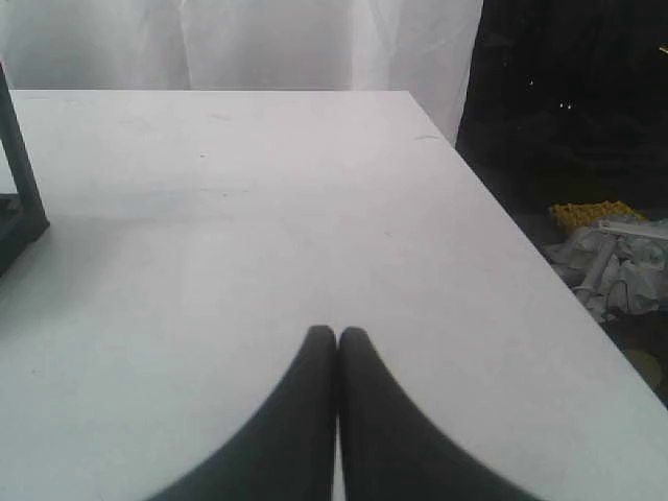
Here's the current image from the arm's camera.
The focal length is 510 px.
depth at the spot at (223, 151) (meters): 0.430
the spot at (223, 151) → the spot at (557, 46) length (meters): 1.266
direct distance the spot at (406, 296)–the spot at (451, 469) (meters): 0.216
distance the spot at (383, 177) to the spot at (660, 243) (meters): 0.669
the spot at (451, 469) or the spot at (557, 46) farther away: spot at (557, 46)
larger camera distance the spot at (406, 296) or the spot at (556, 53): spot at (556, 53)
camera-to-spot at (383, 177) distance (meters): 0.403
